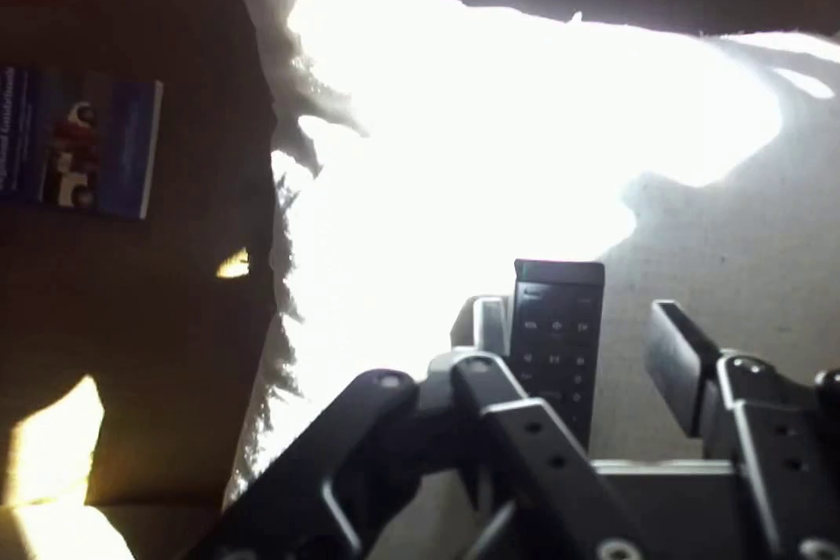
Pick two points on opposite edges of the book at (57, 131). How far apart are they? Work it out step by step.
True size ≈ 14.9 cm
Edge pixels: (48, 204), (65, 73)
Size in pixels = √((65 − 48)² + (204 − 73)²) = 132 px
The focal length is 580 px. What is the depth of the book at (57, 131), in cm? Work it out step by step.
Depth = focal length × true size / size in pixels = 580 × 14.9 / 132 = 65.5 cm
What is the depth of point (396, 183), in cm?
33.6
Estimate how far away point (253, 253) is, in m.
0.63
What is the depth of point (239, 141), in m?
0.64
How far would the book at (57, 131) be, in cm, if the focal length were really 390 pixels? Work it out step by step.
Depth = focal length × true size / size in pixels = 390 × 14.9 / 132 = 44.0 cm
